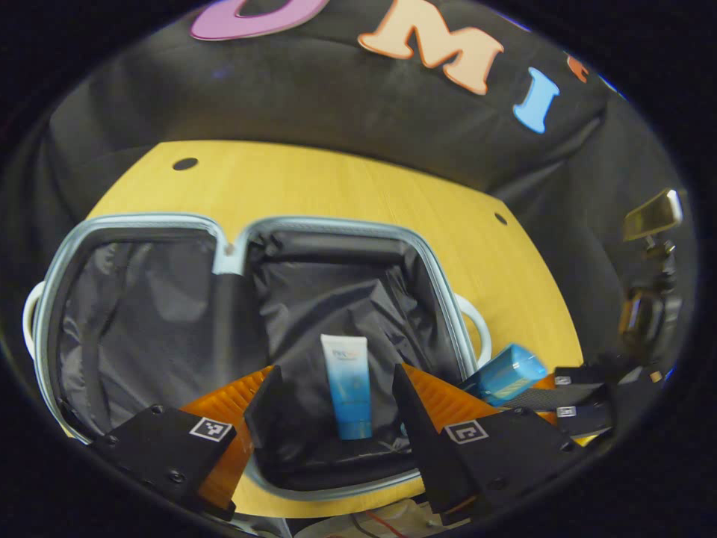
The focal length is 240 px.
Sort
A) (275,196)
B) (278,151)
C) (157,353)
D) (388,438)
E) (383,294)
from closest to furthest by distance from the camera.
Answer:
(157,353) → (388,438) → (383,294) → (275,196) → (278,151)

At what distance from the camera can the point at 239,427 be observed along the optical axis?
0.066 metres

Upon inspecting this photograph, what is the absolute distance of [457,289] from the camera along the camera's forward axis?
0.382m

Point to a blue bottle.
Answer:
(505, 372)

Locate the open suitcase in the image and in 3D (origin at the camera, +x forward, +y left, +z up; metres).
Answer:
[237,246], at (0.203, 0.112, 0.024)

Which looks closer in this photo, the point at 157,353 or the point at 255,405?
the point at 255,405

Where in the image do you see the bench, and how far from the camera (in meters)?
(327,187), 0.429 meters

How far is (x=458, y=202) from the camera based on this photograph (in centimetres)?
58.8

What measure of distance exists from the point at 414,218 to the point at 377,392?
366 millimetres

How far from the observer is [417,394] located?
0.102 metres

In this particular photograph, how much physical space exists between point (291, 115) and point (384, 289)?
1.450 feet

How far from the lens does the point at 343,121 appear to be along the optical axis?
1.406 ft

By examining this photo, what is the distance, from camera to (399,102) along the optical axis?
0.395m

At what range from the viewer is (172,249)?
0.201 m

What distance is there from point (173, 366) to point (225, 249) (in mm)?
133

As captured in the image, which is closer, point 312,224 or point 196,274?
point 196,274

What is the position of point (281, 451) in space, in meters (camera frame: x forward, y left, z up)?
(0.147, 0.066, -0.188)

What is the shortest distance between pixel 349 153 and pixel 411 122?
0.579 ft

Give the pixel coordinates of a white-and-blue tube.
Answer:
(348,385)

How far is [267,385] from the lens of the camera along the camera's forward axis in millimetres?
110

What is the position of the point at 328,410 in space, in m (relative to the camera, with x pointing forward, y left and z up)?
(0.195, 0.026, -0.157)
